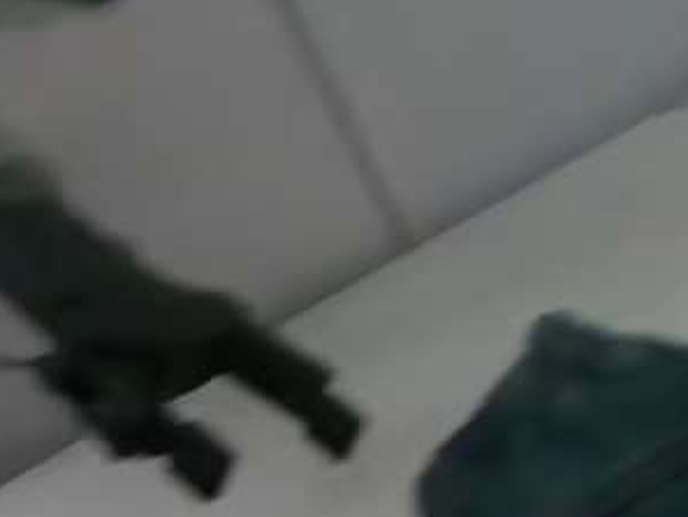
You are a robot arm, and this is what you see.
Depth to the spot at [337, 209], please. Report lengths in cm. A rough figure will do. Leave out the unit.
Answer:
88
Depth to the spot at [492, 309], please. Report lengths in cm. A rough figure will do. Leave out the unit.
Answer:
76
Depth to the spot at [659, 66], please. Report lengths in cm. A rough figure will do. Leave out the unit.
Answer:
92
Depth to the spot at [286, 277], please. Report lengths in cm. A rough figure will do. Leave out the unit.
Answer:
88
Depth to the spot at [40, 420], please. Report lengths in cm. A rough figure will do. Leave out the unit.
Answer:
86
Depth to the spot at [654, 321], please. Report lengths in cm. A rough figure will do. Leave out the unit.
Answer:
68
